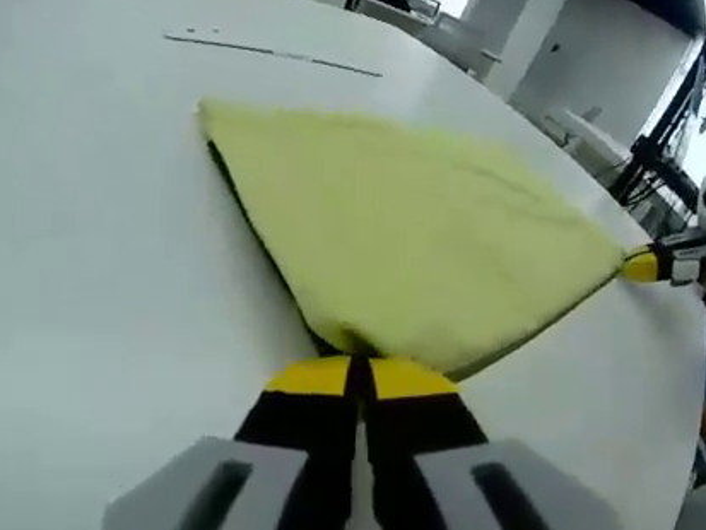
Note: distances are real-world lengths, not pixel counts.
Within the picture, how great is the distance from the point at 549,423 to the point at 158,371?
167 mm

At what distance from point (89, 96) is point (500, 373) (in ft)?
0.94

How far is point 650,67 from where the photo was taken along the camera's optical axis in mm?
2835

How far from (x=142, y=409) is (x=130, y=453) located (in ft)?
0.05

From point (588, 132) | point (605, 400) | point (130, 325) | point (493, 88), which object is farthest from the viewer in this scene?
point (493, 88)

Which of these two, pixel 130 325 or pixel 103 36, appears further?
pixel 103 36

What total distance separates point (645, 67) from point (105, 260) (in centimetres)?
524.9

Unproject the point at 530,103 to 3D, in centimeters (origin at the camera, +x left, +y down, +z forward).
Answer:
(-255.9, -221.0, 430.4)

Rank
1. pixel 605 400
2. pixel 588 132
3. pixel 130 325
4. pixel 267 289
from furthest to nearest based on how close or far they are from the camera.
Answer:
pixel 588 132 > pixel 605 400 > pixel 267 289 > pixel 130 325

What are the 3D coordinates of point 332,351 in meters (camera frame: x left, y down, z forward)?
(0.008, 0.032, 0.132)

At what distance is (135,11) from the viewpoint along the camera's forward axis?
305 mm

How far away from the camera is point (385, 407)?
88 millimetres

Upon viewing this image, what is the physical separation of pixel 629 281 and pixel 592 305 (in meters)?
0.13

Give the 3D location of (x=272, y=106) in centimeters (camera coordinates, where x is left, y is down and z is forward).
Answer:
(6.2, -11.8, 25.0)

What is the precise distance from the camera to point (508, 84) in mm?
3865

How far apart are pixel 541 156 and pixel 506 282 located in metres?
0.40

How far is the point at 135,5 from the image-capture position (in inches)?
12.42

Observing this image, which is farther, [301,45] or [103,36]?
[301,45]

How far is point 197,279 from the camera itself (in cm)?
13.0

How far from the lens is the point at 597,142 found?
5.375 ft

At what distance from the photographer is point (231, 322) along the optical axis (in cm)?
12.5

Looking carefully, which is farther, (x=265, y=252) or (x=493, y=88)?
(x=493, y=88)

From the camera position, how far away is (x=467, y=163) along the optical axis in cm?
30.3
